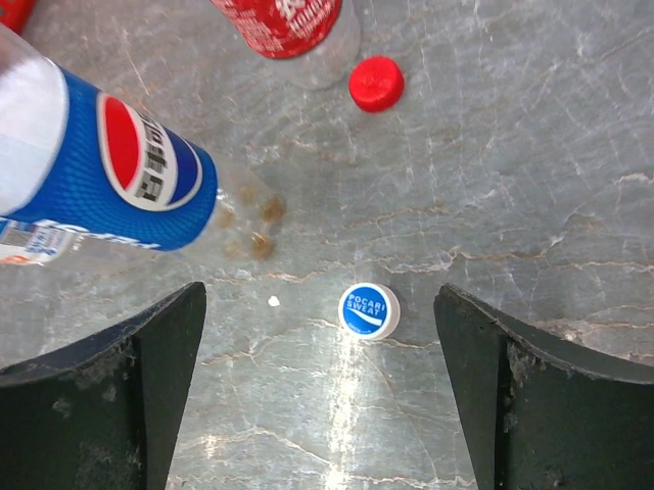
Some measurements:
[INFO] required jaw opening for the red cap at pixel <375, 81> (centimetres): 3
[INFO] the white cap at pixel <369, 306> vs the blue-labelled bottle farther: white cap
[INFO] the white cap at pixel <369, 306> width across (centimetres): 3
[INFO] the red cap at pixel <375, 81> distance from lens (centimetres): 23
